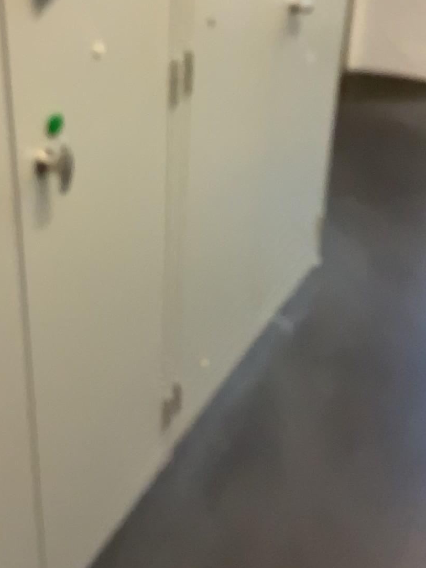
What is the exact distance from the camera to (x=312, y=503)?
6.55 ft

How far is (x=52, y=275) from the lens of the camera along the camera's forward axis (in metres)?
1.42

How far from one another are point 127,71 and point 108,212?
0.80 ft

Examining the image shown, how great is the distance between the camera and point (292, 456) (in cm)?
212

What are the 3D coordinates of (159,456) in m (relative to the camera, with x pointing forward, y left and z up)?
(2.05, 0.13, -0.40)

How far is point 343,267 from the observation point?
283 cm

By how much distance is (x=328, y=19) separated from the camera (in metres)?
2.31

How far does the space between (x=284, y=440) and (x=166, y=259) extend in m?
0.63

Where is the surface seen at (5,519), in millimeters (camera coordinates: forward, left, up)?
(1462, 343, -386)

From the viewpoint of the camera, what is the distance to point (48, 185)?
129 cm

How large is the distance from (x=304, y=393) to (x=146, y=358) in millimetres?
606

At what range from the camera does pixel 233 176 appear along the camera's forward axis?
1.96 metres

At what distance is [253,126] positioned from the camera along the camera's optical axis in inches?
78.1

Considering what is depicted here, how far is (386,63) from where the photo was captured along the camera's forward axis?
4431 millimetres

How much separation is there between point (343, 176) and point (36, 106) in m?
2.34

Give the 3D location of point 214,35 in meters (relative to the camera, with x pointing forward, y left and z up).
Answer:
(1.67, 0.00, 0.49)
